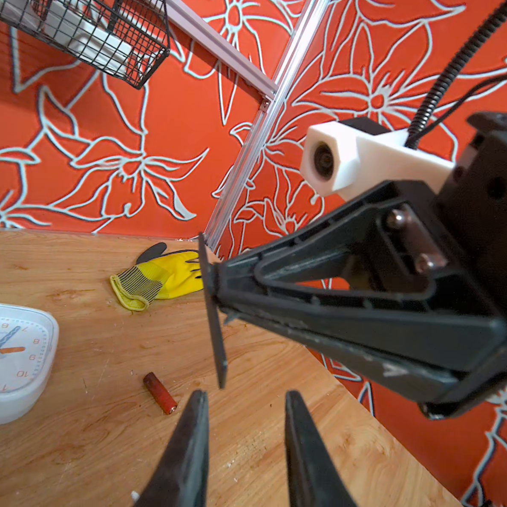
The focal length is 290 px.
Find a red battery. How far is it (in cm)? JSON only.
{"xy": [154, 385], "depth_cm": 32.2}
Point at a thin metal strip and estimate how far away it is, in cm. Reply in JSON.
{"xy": [236, 179], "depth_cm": 76.5}
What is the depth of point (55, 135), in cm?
45.6
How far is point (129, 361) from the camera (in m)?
0.346
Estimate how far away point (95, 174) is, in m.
0.528
